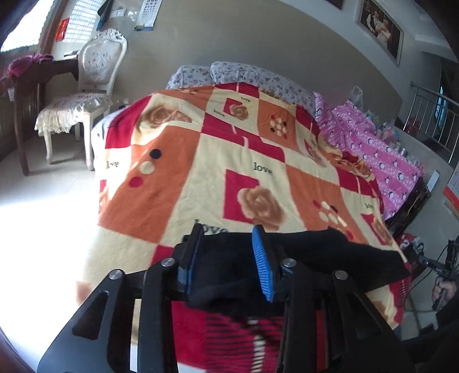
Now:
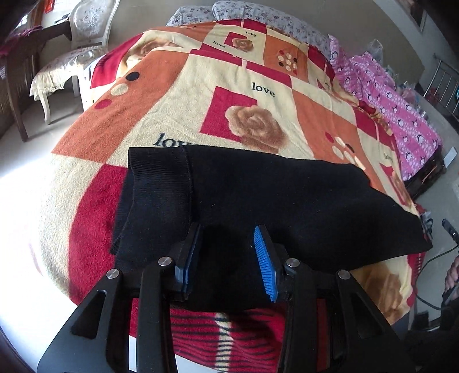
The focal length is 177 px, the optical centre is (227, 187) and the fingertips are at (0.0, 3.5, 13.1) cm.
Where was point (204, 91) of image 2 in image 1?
[218, 175]
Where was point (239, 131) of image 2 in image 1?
[250, 214]
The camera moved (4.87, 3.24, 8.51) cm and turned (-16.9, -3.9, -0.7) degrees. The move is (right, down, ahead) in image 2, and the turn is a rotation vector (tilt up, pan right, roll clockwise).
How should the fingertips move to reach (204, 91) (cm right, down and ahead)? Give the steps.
Same point in image 1: (218, 175)
Lens distortion: too large to triangulate
Depth ≈ 28.8 cm
Right of the camera ≈ -4.2 cm
Down from the camera ≈ -17.4 cm
Offset = (right, down, depth) - fingertips = (-4.2, -17.4, 28.8) - (0.0, 3.5, 13.1) = (-4.2, -20.9, 15.7) cm
Between the fingers? no
